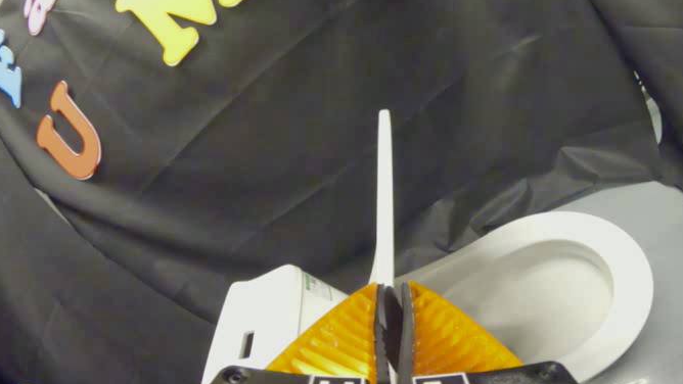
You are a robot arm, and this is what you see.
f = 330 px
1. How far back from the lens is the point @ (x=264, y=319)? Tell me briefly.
It's about 49.5 cm away.
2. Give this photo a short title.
Gripper holding a slim white stick
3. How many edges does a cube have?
12 edges
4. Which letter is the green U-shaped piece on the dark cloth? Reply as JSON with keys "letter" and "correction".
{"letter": "U", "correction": "The U is orange, not green."}
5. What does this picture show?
A robotic gripper is in front of white objects, with a dark cloth and colorful letters behind them.
